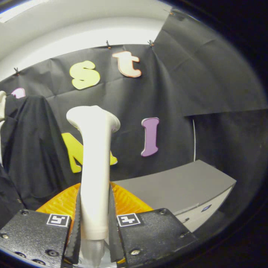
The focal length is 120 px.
What's the distance from my viewpoint to the garment steamer at <95, 167>, in cm? 12
What distance separates the black jacket at <26, 149> from the camera, in cm? 23
Find the real distance, not the image one, between the garment steamer at <95, 167> and pixel <146, 76>. Answer in cm. 78
i need the depth for pixel <31, 97>
Answer in cm. 27
How far is pixel <176, 106> located from the black jacket at <26, 149>, in cm? 83
